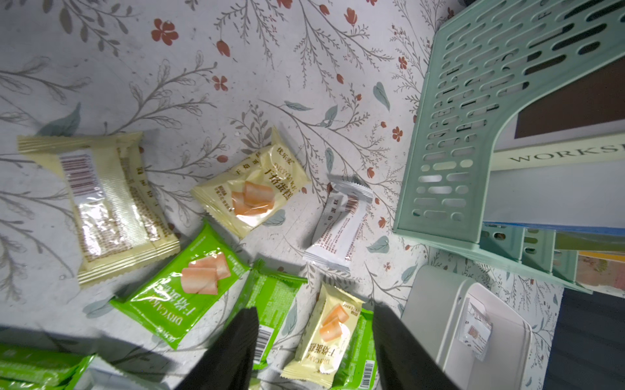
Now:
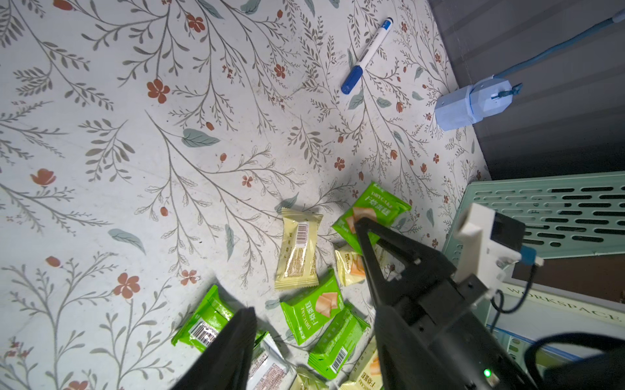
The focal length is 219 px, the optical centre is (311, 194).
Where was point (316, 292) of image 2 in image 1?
[176, 264]
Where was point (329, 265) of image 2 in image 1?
[202, 215]
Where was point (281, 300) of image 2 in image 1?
[120, 296]
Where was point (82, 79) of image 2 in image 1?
out of view
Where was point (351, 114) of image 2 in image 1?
out of view
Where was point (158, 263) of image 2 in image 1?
out of view
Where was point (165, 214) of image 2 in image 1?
out of view
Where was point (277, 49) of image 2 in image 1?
out of view
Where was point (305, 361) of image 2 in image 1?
hidden
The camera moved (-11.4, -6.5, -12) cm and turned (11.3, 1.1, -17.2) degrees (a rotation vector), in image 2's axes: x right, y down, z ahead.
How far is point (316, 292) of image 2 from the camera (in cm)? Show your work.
Match in image 1: (176, 264)
Lens distortion: small
With the camera's turn undone = (176, 264) rotated by (-11.3, -1.1, 17.2) degrees = (138, 267)
Parallax in x = 138 - 316 = -178 px
Pixels from centre = 138 - 311 = -173 px
Depth = (focal length * move right - pixels from centre * move ahead) / parallax = (219 * (-11.4) - (-173) * (-12)) / (-178) = (-2496.6 - 2076) / (-178) = -4572.6 / (-178) = 25.7 cm
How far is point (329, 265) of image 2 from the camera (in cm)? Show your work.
Match in image 1: (202, 215)
Lens distortion: small
With the camera's turn undone = (202, 215) rotated by (-11.3, -1.1, 17.2) degrees = (186, 224)
Parallax in x = 186 - 329 = -143 px
Pixels from centre = 186 - 311 = -125 px
Depth = (focal length * move right - pixels from centre * move ahead) / parallax = (219 * (-11.4) - (-125) * (-12)) / (-143) = (-2496.6 - 1500) / (-143) = -3996.6 / (-143) = 27.9 cm
